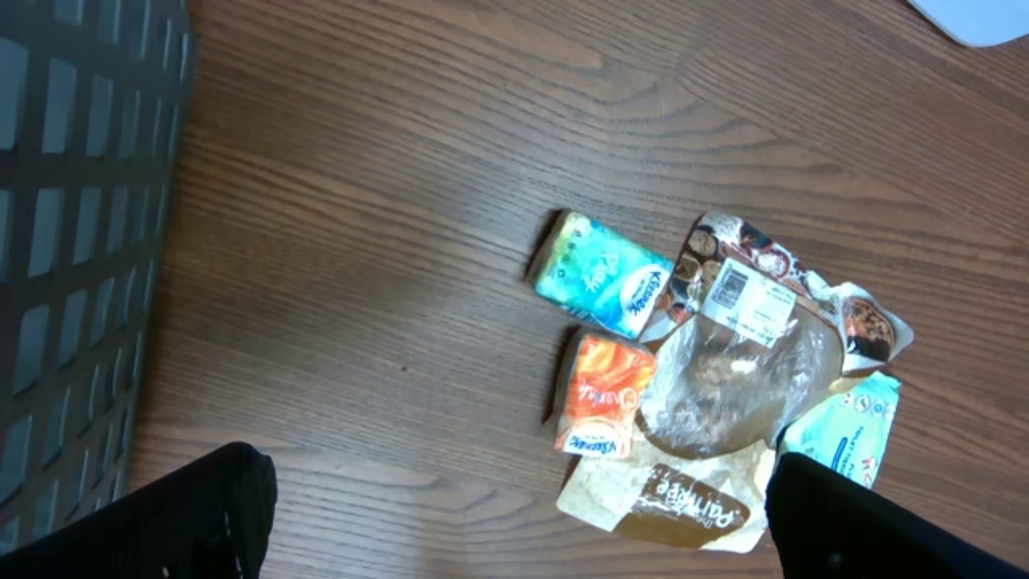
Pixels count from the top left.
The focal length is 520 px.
How wide is the white barcode label at (748, 304) where the fingers would close on it?
about 4.9 centimeters
The green-and-teal packet at (598, 274): how long?
about 7.6 centimeters
How wide do my fingers need to spread to hold the green-and-teal packet at (598, 274)?
about 5.3 centimeters
How far off is the white barcode label at (748, 304) from whoever took this picture?
about 32.5 centimeters
What's the range from the camera to the green-and-teal packet at (598, 274)?
about 30.7 centimeters
